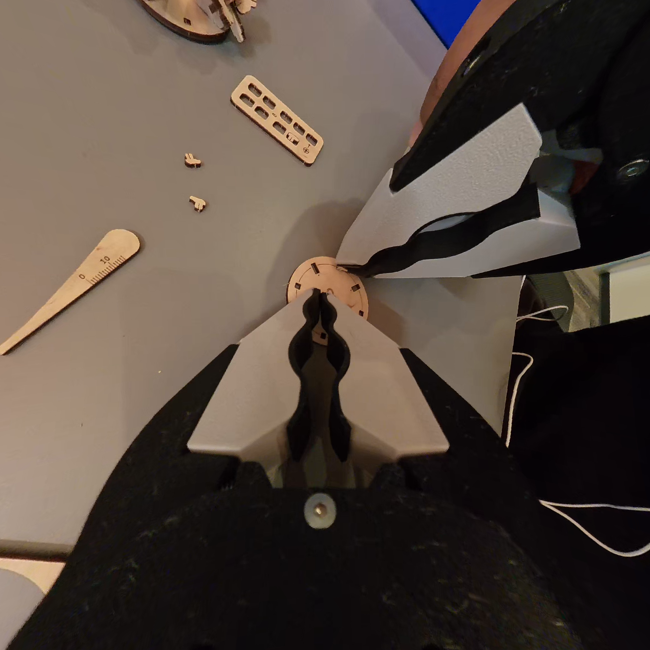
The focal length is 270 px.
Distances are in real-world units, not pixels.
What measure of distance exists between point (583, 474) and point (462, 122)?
24.9 centimetres

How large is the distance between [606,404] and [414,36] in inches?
13.82

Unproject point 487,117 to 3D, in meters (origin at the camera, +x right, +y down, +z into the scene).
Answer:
(0.042, -0.054, 0.071)

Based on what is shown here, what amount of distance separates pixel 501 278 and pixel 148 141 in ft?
0.93

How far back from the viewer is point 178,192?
0.13 meters

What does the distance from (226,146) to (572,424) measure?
0.997 feet

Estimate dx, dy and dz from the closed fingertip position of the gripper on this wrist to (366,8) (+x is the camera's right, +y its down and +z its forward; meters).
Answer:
(0.033, -0.243, 0.070)

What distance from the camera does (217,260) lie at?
132 mm

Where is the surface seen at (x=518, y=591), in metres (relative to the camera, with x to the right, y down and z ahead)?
(0.029, 0.040, 0.041)

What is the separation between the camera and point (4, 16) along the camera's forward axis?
0.352 ft

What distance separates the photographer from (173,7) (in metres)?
0.14

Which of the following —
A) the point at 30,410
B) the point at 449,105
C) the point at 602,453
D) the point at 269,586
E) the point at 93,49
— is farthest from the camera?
the point at 602,453

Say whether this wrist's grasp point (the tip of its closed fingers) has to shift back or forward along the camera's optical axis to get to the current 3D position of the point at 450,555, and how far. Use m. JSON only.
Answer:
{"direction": "back", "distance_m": 0.108}

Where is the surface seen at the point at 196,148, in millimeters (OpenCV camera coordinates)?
(-64, -88, 136)

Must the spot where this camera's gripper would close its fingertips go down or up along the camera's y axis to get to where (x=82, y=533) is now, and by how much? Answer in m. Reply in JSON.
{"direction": "down", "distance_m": 0.053}

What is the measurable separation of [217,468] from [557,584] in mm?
65

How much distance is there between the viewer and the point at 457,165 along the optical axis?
83 millimetres

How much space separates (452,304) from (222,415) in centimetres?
19.5

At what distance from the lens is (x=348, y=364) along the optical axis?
0.298 ft

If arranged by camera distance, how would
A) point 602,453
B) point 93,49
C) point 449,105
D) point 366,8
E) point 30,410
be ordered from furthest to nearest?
point 366,8 > point 602,453 > point 93,49 > point 30,410 > point 449,105

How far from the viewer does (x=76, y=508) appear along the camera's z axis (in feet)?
0.31

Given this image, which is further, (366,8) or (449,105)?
(366,8)

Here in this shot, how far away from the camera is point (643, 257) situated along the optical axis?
230.4 centimetres

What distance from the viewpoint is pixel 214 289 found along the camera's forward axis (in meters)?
0.13

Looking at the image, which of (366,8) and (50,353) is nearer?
(50,353)

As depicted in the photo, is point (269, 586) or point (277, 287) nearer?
point (269, 586)

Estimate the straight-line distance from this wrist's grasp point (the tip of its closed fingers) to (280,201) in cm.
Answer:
6.1
